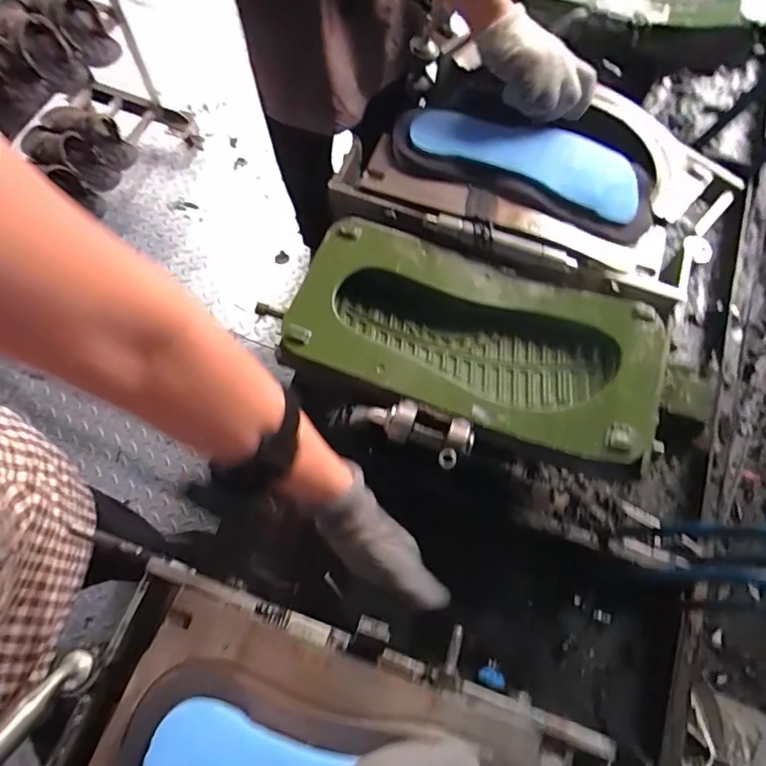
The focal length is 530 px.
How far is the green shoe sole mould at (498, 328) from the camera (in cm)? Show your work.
Edges: (295, 294), (660, 405)
Actual size ≈ 38.0 cm
Apparent size = √((660 - 295)² + (405 - 294)²) = 382 px
Distance from the camera = focal length × actual size / apparent size = 530 × 38.0 / 382 = 52.7 cm
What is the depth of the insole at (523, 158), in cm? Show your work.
Edges: (412, 117), (639, 201)
Actual size ≈ 26.7 cm
Apparent size = √((639 - 412)² + (201 - 117)²) = 242 px
Distance from the camera = focal length × actual size / apparent size = 530 × 26.7 / 242 = 58.5 cm
